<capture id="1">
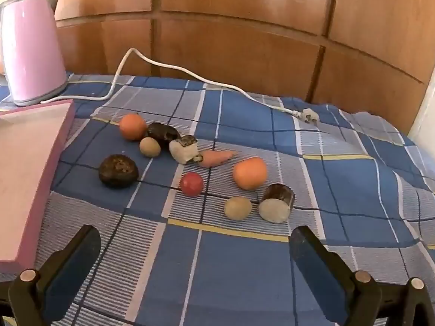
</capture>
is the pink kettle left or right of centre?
Left.
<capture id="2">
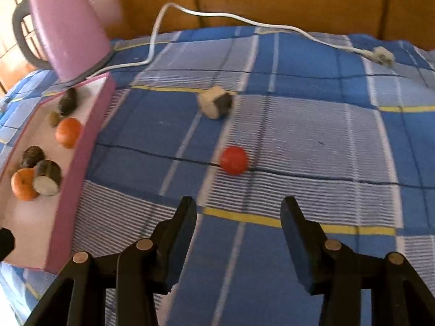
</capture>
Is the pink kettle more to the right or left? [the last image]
Left.
